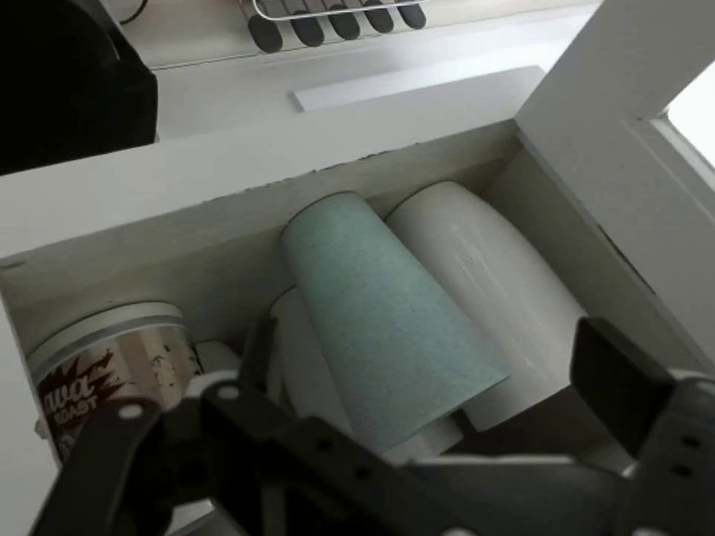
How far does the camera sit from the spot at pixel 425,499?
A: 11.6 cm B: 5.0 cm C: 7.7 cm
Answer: C
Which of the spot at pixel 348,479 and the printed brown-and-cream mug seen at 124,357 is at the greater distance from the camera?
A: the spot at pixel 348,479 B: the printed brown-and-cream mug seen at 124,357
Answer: B
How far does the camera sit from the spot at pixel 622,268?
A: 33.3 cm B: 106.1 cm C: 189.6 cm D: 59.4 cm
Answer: A
